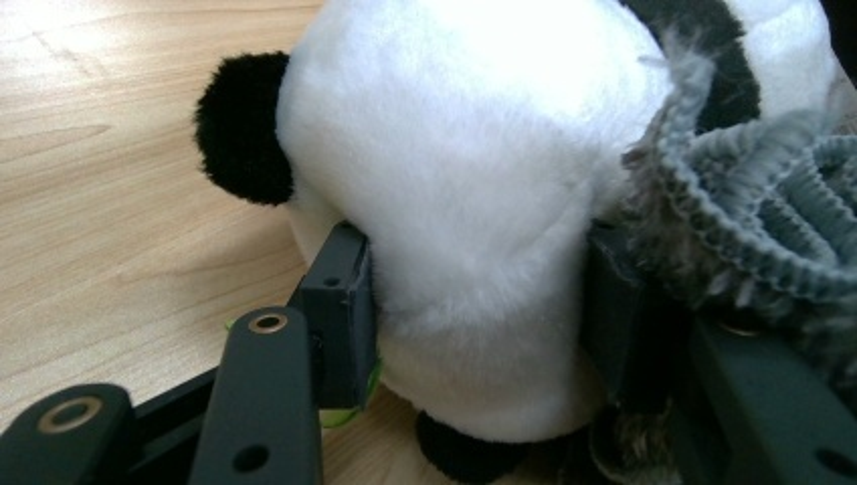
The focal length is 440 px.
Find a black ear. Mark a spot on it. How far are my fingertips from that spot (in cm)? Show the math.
Where the fingertips would meet: pixel (467, 250), depth ≈ 11.2 cm
Black ear: pixel (245, 164), depth ≈ 9.4 cm
Ahead = object depth − fingertip depth = 9.4 − 11.2 = -1.8 cm
Right of the fingertips ≈ -4.9 cm
Down from the fingertips ≈ -1.9 cm
Straight-line distance = √(ahead² + right² + down²) = √((-1.8)² + (-4.9)² + (-1.9)²) = 5.6 cm
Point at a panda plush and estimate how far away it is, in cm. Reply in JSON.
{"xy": [447, 116], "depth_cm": 8.0}
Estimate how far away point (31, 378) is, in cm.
11.2
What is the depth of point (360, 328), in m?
0.080
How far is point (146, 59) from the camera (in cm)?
17.9
